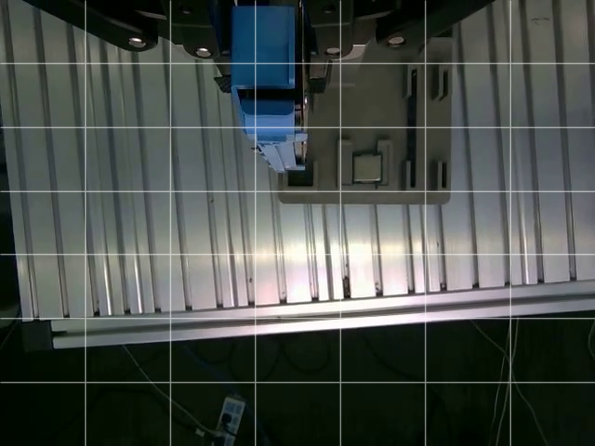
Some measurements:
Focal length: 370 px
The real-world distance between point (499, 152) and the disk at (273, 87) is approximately 42 cm.
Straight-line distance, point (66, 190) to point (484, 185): 52 cm.
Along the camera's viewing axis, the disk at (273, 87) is 12 cm out.
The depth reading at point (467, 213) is 45 cm.
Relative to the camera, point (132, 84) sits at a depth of 46 cm.
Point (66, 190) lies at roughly 46 cm from the camera.
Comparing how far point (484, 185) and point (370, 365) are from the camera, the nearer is point (484, 185).
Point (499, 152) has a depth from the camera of 45 cm.
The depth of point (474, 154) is 45 cm.
